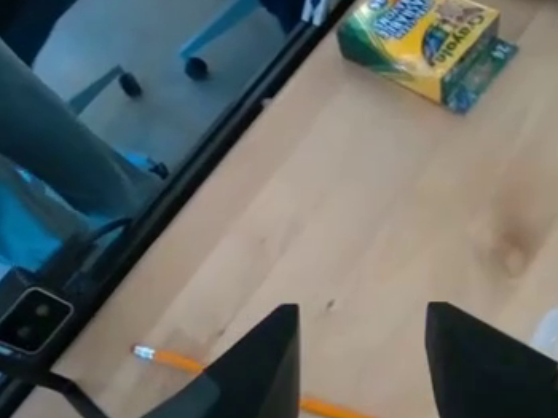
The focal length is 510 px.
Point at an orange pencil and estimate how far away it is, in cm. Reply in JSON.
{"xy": [316, 406], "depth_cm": 31.1}
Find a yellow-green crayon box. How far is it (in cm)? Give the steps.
Pixel: (420, 35)
Edges: (363, 5), (498, 72)
Span in pixels = √((498 − 363)² + (72 − 5)²) = 151 px
True span ≈ 11.5 cm
Depth = focal length × true span ÷ span in pixels = 510 × 11.5 ÷ 151 = 38.8 cm
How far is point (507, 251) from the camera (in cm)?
32.5
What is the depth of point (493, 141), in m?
0.36
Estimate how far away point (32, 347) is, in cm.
35.4
